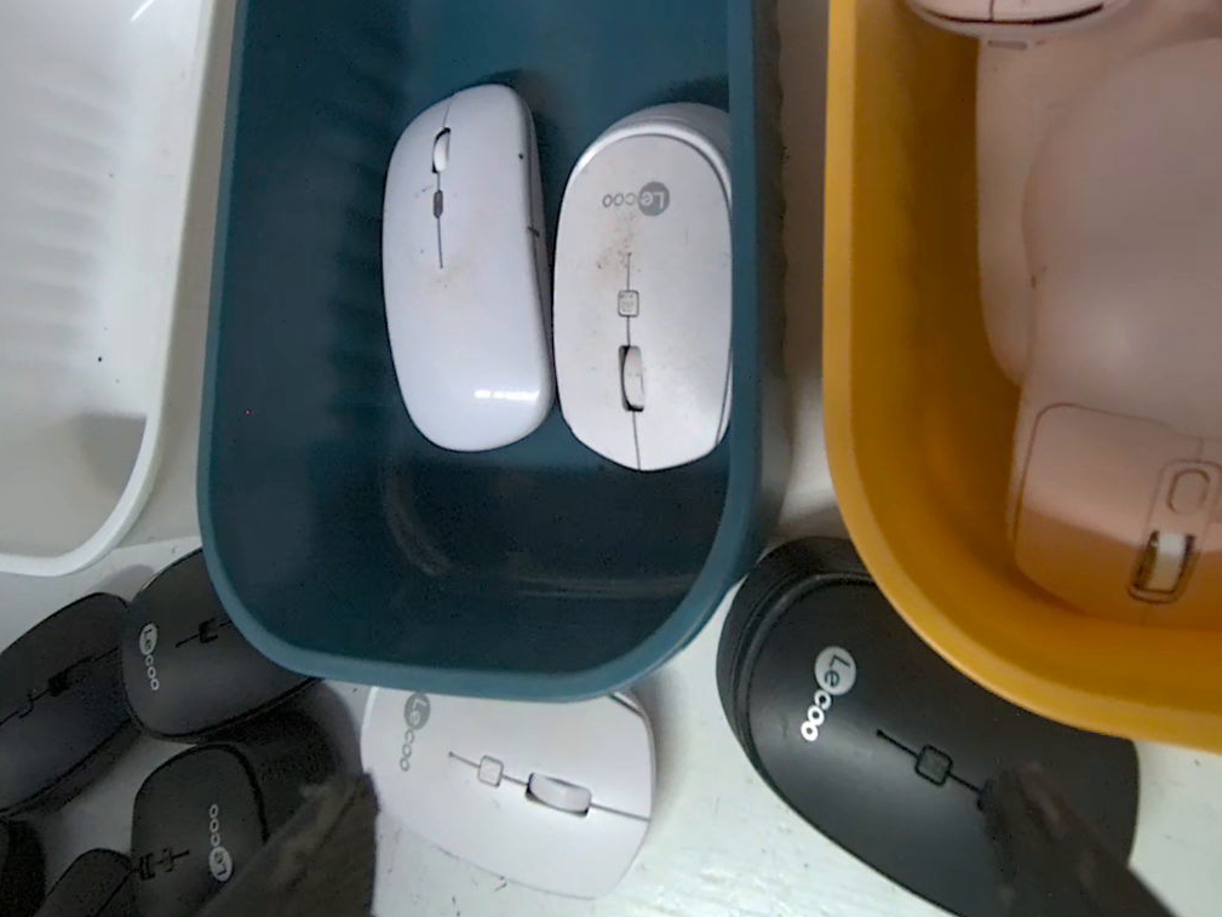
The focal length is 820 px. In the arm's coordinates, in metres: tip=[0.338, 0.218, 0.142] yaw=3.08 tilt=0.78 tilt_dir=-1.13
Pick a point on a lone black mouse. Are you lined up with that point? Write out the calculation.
Lone black mouse: pixel (866, 715)
Where the gripper would land if lowered vertically: (878, 679)
Gap right in the image ~ -0.003 m
Gap up in the image ~ -0.007 m
Image right, in the arm's axes = (cos(yaw), sin(yaw)) = (cos(3.08), sin(3.08)) = (-0.998, 0.062)
Image up, in the arm's axes = (-sin(yaw), cos(yaw)) = (-0.062, -0.998)
Move = gap right * image right + gap up * image up = -0.003 * (-0.998, 0.062) + (-0.007) * (-0.062, -0.998) = (0.003, 0.007) m
Target = tip + move = (0.338, 0.218) + (0.003, 0.007) = (0.341, 0.225) m
Length of the move = sqrt(0.003**2 + 0.007**2) = 0.008 m
Lined up (within 0.02 m)? 0.008 < 0.02, so yes
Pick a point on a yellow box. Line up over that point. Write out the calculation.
Yellow box: pixel (913, 615)
Where the gripper would land if lowered vertically: (878, 679)
Gap right in the image ~ 0.015 m
Gap up in the image ~ 0.016 m
Image right, in the arm's axes = (cos(yaw), sin(yaw)) = (cos(3.08), sin(3.08)) = (-0.998, 0.062)
Image up, in the arm's axes = (-sin(yaw), cos(yaw)) = (-0.062, -0.998)
Move = gap right * image right + gap up * image up = 0.015 * (-0.998, 0.062) + 0.016 * (-0.062, -0.998) = (-0.016, -0.015) m
Target = tip + move = (0.338, 0.218) + (-0.016, -0.015) = (0.322, 0.203) m
Length of the move = sqrt((-0.016)**2 + (-0.015)**2) = 0.022 m
Lined up already (within 0.02 m)? 0.022 >= 0.02, so no
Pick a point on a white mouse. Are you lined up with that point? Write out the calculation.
White mouse: pixel (525, 783)
Where the gripper would land if lowered vertically: (878, 679)
Gap right in the image ~ -0.096 m
Gap up in the image ~ -0.032 m
Image right, in the arm's axes = (cos(yaw), sin(yaw)) = (cos(3.08), sin(3.08)) = (-0.998, 0.062)
Image up, in the arm's axes = (-sin(yaw), cos(yaw)) = (-0.062, -0.998)
Move = gap right * image right + gap up * image up = -0.096 * (-0.998, 0.062) + (-0.032) * (-0.062, -0.998) = (0.098, 0.026) m
Target = tip + move = (0.338, 0.218) + (0.098, 0.026) = (0.436, 0.244) m
Length of the move = sqrt(0.098**2 + 0.026**2) = 0.101 m
Lined up (within 0.02 m)? 0.101 >= 0.02, so no
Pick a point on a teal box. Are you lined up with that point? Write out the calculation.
Teal box: pixel (309, 49)
Where the gripper would land if lowered vertically: (878, 679)
Gap right in the image ~ -0.171 m
Gap up in the image ~ 0.171 m
Image right, in the arm's axes = (cos(yaw), sin(yaw)) = (cos(3.08), sin(3.08)) = (-0.998, 0.062)
Image up, in the arm's axes = (-sin(yaw), cos(yaw)) = (-0.062, -0.998)
Move = gap right * image right + gap up * image up = -0.171 * (-0.998, 0.062) + 0.171 * (-0.062, -0.998) = (0.160, -0.181) m
Target = tip + move = (0.338, 0.218) + (0.160, -0.181) = (0.498, 0.037) m
Length of the move = sqrt(0.160**2 + (-0.181)**2) = 0.242 m
Lined up (within 0.02 m)? 0.242 >= 0.02, so no
